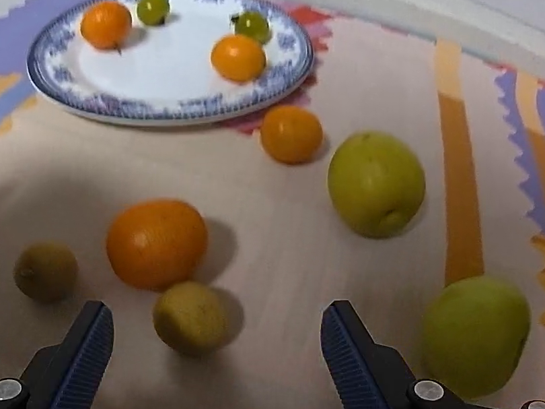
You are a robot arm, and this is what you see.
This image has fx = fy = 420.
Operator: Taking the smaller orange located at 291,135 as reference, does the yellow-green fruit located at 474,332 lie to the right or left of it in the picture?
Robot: Right.
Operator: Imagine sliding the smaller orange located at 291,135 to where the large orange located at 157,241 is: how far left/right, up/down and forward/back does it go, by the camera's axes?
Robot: Left: 6.1 cm, then down: 4.9 cm, then back: 6.2 cm.
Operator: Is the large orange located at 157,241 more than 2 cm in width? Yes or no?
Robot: Yes.
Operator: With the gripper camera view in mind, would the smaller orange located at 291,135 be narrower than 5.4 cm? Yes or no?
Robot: Yes.
